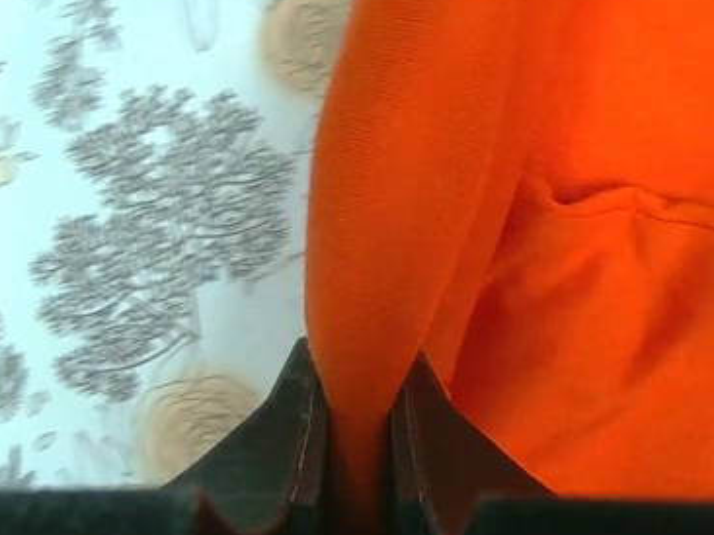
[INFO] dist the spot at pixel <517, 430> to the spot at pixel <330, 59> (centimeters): 9.6
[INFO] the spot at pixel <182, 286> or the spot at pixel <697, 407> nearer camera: spot at pixel <697, 407>
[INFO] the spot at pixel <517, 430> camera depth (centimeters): 16.9
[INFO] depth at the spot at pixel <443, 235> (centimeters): 11.2
